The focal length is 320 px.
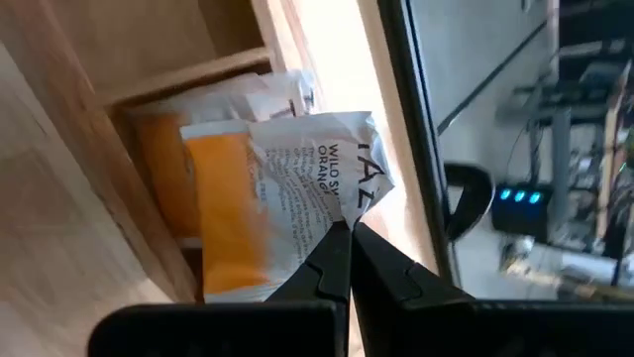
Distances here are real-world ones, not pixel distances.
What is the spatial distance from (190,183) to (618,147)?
3067 millimetres

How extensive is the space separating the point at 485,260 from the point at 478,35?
1723 mm

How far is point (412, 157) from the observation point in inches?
12.28

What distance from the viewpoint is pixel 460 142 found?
2.194m

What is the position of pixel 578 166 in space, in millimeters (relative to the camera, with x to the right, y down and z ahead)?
(2203, -122, 2733)

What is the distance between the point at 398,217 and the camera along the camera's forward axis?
308 millimetres

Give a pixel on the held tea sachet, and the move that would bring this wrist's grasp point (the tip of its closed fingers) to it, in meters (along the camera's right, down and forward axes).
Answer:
[238,198], offset (-0.040, -0.012, 0.006)

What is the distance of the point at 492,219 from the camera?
8.777 ft

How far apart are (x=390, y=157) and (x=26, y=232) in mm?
246

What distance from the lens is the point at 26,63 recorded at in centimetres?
11.7

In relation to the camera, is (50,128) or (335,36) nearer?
(50,128)

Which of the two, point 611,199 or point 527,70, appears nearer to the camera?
point 611,199

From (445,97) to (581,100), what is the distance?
1278mm

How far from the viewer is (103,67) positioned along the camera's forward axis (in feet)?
0.424

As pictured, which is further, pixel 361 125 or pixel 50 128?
pixel 50 128

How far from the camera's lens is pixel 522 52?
289.2cm

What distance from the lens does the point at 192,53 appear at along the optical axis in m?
0.152

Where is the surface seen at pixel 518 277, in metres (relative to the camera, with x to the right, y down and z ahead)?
(2.044, 0.999, 3.304)
